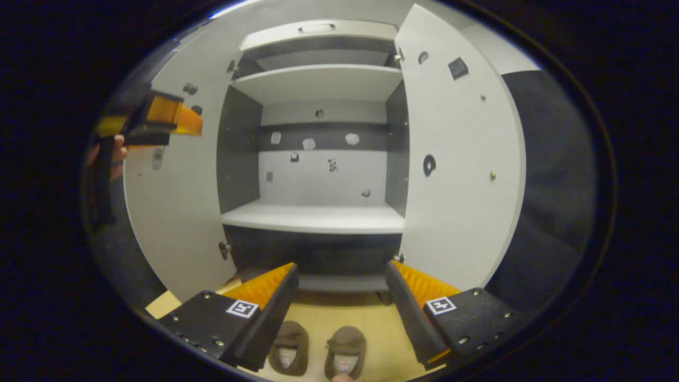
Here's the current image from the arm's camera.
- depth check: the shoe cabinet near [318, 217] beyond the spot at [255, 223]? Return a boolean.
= true
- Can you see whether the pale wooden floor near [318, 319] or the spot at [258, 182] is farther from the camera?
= spot at [258, 182]
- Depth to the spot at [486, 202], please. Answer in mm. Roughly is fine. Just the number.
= 129
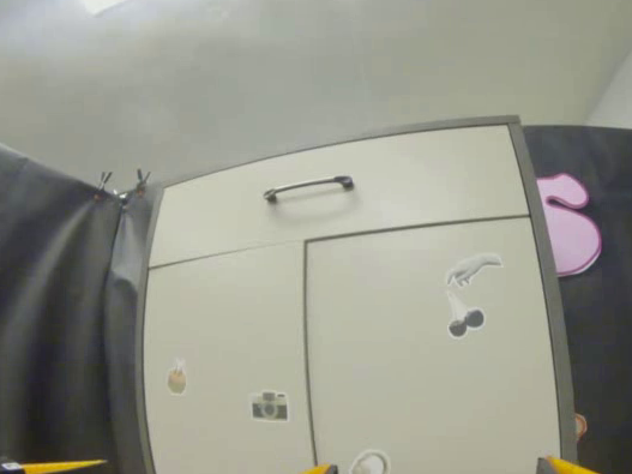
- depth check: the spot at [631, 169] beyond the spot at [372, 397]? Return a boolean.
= true
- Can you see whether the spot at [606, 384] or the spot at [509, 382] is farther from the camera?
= spot at [606, 384]
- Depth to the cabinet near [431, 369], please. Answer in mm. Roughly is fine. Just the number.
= 324
